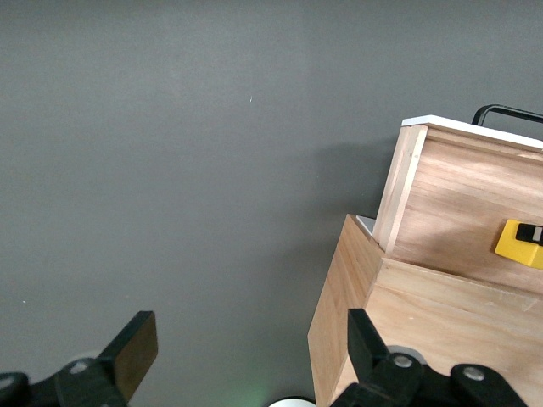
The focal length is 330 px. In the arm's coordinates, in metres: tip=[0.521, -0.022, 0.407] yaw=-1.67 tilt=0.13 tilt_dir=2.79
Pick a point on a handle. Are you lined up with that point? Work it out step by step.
Handle: at (501, 109)
Where the gripper would land: (275, 191)
Offset right in the image ~ 0.274 m
Offset up in the image ~ 0.120 m
Image right, in the arm's axes = (cos(yaw), sin(yaw)) = (cos(-1.67), sin(-1.67)) = (-0.099, -0.995)
Image up, in the arm's axes = (-sin(yaw), cos(yaw)) = (0.995, -0.099)
Move = offset right * image right + offset up * image up = 0.274 * (-0.099, -0.995) + 0.120 * (0.995, -0.099) = (0.092, -0.285) m
Goal = tip + move = (0.521, -0.022) + (0.092, -0.285) = (0.613, -0.307) m
Length of the move = sqrt(0.092**2 + (-0.285)**2) = 0.299 m
Lined up (within 0.02 m)? 0.299 >= 0.02, so no
